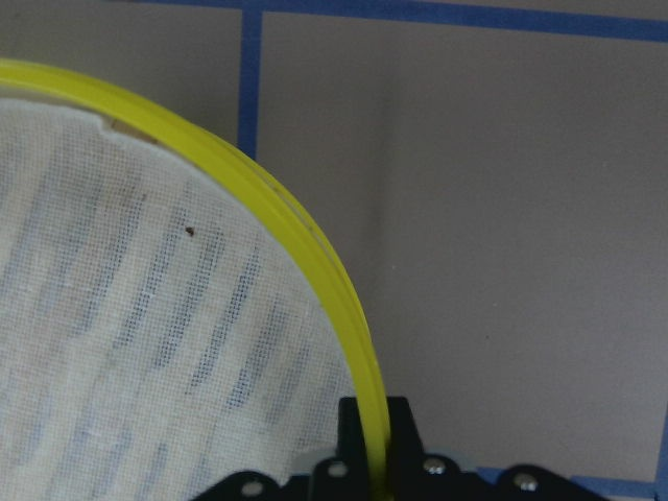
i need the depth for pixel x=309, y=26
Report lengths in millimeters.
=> 238 millimeters
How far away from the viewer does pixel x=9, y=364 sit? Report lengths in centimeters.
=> 18.2 centimeters
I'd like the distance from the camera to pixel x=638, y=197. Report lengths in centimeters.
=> 24.2 centimeters
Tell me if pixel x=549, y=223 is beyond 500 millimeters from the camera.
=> No
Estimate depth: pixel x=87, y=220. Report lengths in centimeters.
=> 17.0 centimeters
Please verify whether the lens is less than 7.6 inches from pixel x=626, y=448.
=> No
